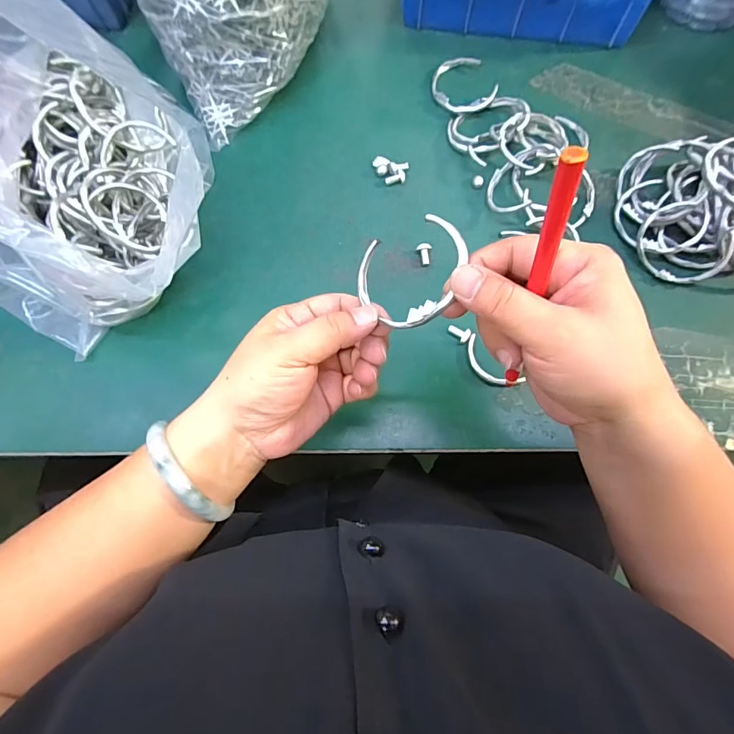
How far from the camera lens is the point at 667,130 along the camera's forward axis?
39.4cm

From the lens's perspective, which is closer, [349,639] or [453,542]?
[349,639]

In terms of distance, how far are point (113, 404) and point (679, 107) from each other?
56.5cm

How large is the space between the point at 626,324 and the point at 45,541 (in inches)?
11.85

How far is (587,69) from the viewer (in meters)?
0.420

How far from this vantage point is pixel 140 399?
0.338 metres

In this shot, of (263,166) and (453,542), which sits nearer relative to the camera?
(453,542)

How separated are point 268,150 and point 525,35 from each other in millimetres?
277

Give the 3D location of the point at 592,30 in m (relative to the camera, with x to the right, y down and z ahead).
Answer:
(0.214, -0.319, 0.413)

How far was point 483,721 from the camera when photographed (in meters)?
0.142

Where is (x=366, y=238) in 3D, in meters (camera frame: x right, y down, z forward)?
(0.000, -0.111, 0.376)

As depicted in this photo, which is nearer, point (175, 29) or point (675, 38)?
point (175, 29)

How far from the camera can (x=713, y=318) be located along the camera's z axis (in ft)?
1.150

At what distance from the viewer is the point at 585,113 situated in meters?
0.406

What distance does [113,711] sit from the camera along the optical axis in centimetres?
15.5

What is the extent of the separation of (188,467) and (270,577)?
0.073 m

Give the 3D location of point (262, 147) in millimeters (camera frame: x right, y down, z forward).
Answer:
(-97, -204, 405)

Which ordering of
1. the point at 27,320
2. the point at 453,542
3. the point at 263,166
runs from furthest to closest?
the point at 263,166
the point at 27,320
the point at 453,542

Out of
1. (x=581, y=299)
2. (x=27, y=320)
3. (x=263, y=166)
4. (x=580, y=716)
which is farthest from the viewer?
(x=263, y=166)

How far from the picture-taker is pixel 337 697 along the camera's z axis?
0.142m

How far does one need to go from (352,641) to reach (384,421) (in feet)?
0.611

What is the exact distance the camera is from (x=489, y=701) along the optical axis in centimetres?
14.8

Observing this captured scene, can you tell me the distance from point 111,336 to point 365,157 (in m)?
0.268
